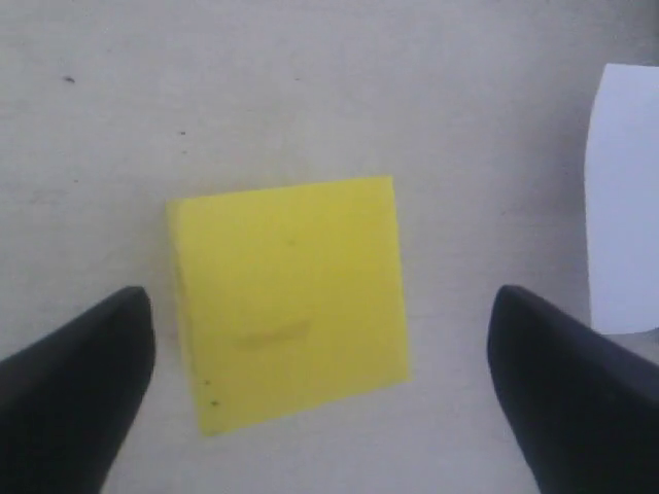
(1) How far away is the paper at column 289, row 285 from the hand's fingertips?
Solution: 17 millimetres
